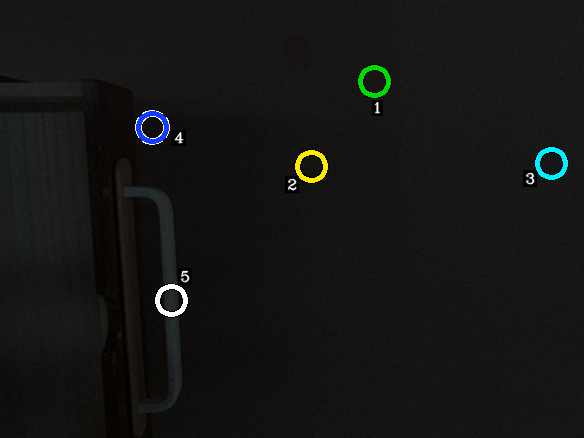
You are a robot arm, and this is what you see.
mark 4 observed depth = 59.4 cm
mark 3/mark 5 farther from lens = mark 3
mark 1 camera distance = 57.3 cm
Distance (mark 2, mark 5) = 20.1 cm
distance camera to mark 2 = 58.8 cm
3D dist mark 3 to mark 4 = 38.1 cm
